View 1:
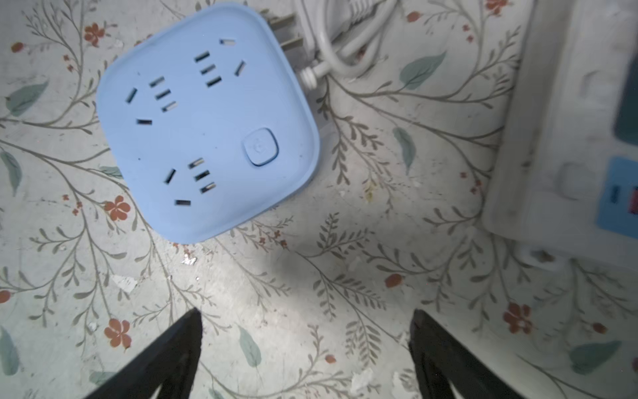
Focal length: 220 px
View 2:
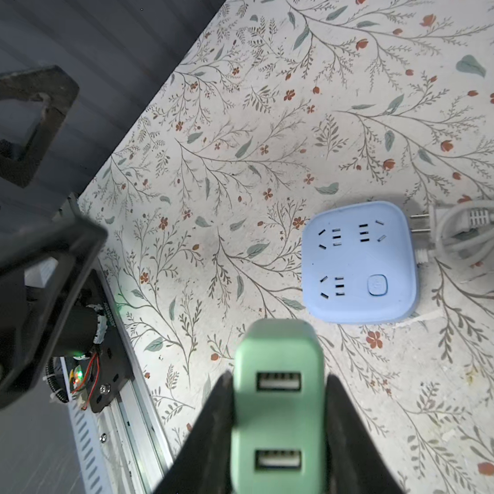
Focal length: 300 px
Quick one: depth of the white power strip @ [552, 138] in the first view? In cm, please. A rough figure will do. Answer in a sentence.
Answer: The white power strip @ [552, 138] in the first view has a depth from the camera of 11 cm.
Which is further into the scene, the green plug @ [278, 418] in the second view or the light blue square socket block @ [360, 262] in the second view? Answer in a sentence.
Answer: Between the green plug @ [278, 418] in the second view and the light blue square socket block @ [360, 262] in the second view, the one lying at greater depth is the light blue square socket block.
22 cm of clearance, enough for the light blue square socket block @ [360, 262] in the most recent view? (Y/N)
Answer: Y.
